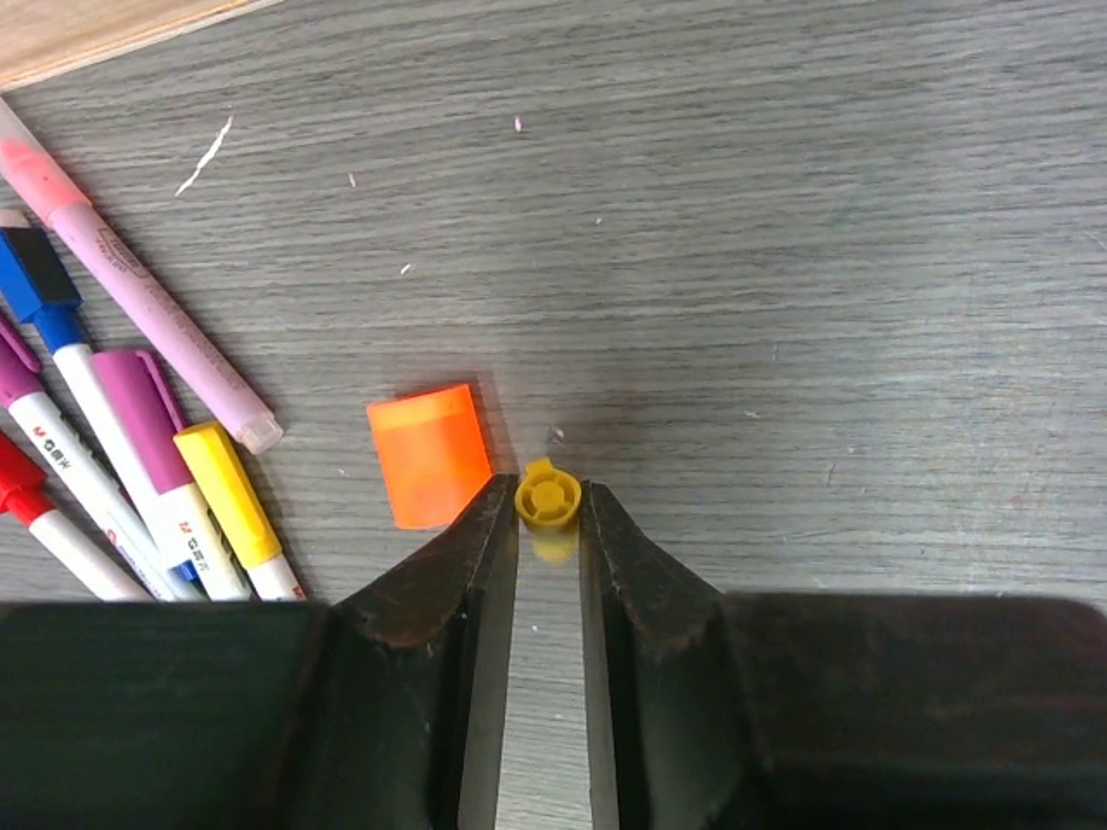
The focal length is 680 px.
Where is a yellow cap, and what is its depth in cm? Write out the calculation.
Location: (204, 448)
Endpoints: (195, 428), (263, 563)
Span in the image = √((263 − 195)² + (563 − 428)²) = 151 px
Real span ≈ 4.0 cm
Distance from the camera = focal length × real span / span in the image = 680 × 4.0 / 151 = 18.0 cm
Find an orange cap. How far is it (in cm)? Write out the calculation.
Location: (428, 440)
Endpoints: (383, 470), (484, 445)
Span in the image = √((484 − 383)² + (470 − 445)²) = 104 px
Real span ≈ 2.5 cm
Distance from the camera = focal length × real span / span in the image = 680 × 2.5 / 104 = 16.3 cm
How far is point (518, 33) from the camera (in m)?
0.14
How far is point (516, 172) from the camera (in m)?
0.15
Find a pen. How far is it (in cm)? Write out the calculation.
Location: (28, 168)
Endpoints: (111, 295), (144, 267)
Span in the image = √((144 − 111)² + (295 − 267)²) = 43 px
Real span ≈ 1.1 cm
Distance from the camera = focal length × real span / span in the image = 680 × 1.1 / 43 = 17.4 cm
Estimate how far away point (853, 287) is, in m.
0.14
